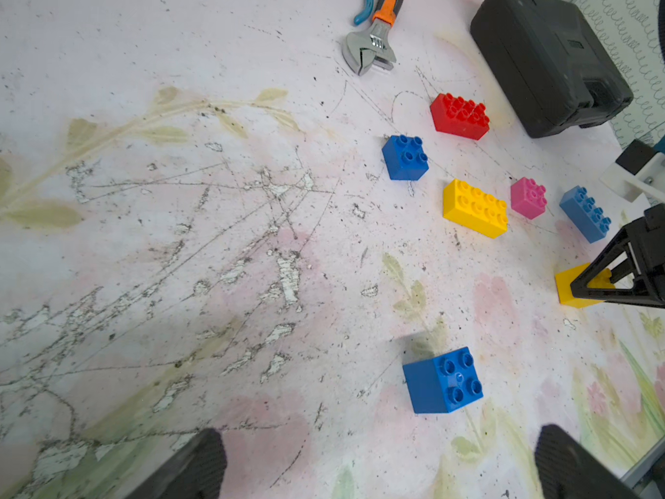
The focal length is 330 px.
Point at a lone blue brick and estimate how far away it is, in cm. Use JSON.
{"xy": [442, 379], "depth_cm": 20.5}
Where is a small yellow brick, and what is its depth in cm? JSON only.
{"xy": [564, 280], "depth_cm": 35.6}
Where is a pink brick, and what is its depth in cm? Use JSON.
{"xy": [529, 197], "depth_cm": 35.8}
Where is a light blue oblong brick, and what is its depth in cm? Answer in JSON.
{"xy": [584, 213], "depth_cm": 41.0}
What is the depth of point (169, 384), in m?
0.172
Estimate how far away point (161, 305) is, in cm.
18.3
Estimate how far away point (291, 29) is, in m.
0.305
